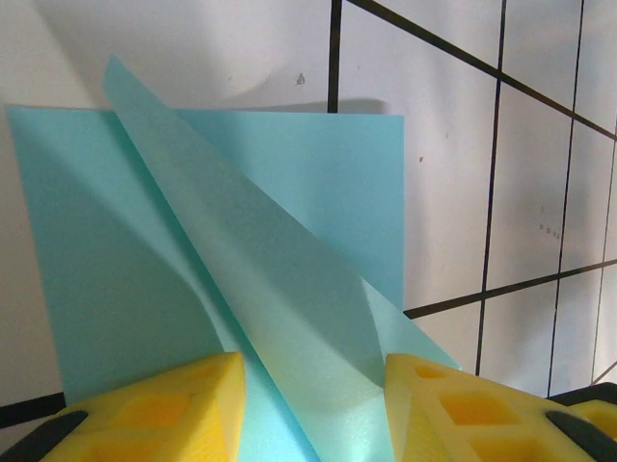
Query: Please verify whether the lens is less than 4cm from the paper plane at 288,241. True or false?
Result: false
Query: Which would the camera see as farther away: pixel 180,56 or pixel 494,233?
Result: pixel 494,233
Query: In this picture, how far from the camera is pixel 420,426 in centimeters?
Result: ~6.7cm
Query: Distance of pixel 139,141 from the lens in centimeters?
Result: ~7.5cm
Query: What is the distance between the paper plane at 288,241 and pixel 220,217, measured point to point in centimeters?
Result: ~1.6cm
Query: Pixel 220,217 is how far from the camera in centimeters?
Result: ~8.0cm
